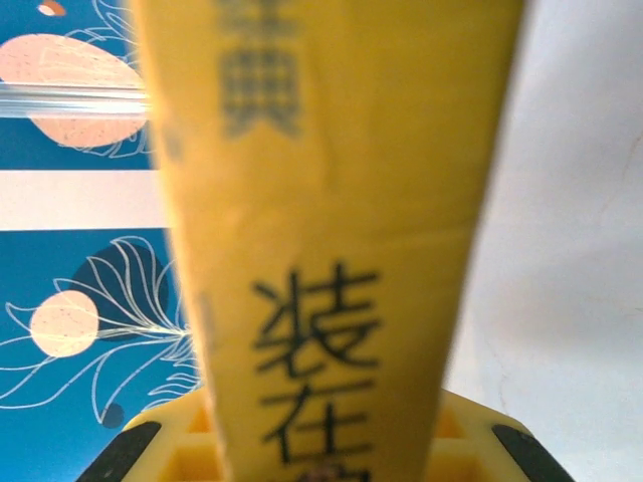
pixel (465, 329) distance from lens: 48.5 cm.
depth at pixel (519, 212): 37.7 cm.
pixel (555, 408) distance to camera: 33.4 cm.
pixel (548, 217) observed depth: 33.9 cm.
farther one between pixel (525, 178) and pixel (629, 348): Pixel (525, 178).
